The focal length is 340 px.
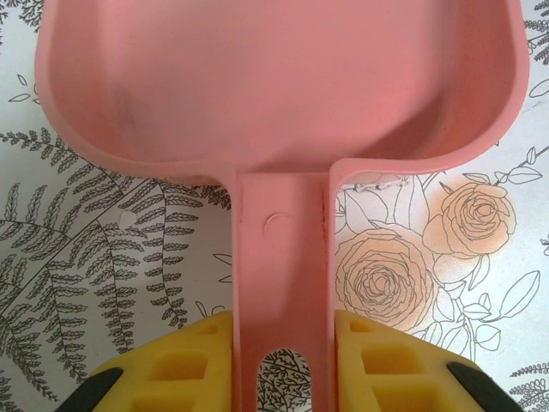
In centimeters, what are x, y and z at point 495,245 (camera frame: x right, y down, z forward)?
(7.8, 1.4, 11.8)

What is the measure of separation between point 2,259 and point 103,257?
0.04 m

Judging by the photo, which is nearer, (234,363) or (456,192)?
(234,363)

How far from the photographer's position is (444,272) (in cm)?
11.7

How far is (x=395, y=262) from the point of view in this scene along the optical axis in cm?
11.8

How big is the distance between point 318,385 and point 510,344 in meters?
0.08

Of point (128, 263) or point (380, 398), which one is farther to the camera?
point (128, 263)

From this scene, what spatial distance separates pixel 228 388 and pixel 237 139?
0.08m

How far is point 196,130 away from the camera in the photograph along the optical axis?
0.397ft

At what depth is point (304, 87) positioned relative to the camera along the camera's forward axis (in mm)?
121

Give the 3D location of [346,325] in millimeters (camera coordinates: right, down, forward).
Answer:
(17, 28, 80)

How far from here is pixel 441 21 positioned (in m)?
0.12

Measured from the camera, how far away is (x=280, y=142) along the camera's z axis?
0.395 feet

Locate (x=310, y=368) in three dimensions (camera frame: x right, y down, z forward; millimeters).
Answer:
(8, 39, 80)

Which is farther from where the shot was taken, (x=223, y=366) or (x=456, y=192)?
(x=456, y=192)

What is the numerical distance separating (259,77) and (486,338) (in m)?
0.12

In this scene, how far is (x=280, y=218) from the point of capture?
85 mm

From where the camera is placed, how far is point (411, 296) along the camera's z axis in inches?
4.61

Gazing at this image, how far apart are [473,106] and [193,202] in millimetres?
99

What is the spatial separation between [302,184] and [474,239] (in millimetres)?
73

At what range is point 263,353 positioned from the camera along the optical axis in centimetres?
8.1
